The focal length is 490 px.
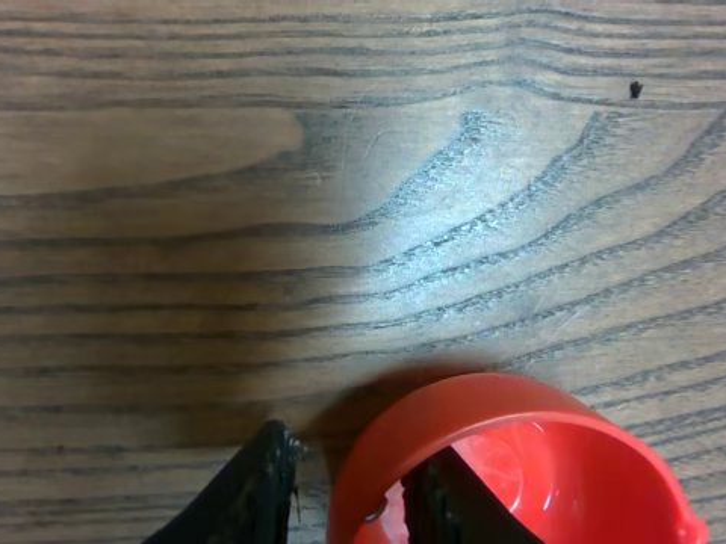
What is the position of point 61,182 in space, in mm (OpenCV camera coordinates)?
(-64, -19, 103)

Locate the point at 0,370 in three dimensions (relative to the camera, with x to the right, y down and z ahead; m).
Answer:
(-0.078, 0.021, 0.104)

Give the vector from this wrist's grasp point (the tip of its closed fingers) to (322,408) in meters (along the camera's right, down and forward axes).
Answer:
(-0.007, -0.003, 0.016)

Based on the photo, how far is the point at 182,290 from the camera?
0.106m

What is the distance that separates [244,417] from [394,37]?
90mm

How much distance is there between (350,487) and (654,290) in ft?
0.275

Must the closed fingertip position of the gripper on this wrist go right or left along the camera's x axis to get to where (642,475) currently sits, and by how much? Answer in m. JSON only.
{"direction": "right", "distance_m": 0.053}

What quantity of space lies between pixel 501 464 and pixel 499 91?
0.083 meters

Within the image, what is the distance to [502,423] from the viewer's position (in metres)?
0.079

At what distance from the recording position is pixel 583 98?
0.111m

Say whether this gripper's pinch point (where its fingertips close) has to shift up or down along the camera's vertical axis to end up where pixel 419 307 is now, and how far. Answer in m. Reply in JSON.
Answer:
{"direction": "up", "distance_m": 0.026}

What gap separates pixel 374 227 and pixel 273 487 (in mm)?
56

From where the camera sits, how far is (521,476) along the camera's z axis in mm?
109

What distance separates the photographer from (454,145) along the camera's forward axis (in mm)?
109

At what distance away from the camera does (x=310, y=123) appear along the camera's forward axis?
0.106 meters

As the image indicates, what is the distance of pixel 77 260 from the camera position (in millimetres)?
104

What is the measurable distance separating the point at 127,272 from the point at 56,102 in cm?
3.9

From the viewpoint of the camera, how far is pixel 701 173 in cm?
11.5

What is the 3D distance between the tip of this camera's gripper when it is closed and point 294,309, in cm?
3.2

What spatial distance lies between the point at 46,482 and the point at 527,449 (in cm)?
10.7

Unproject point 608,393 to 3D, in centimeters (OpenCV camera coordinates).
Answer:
(5.8, 2.9, 11.7)

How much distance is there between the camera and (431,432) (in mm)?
80
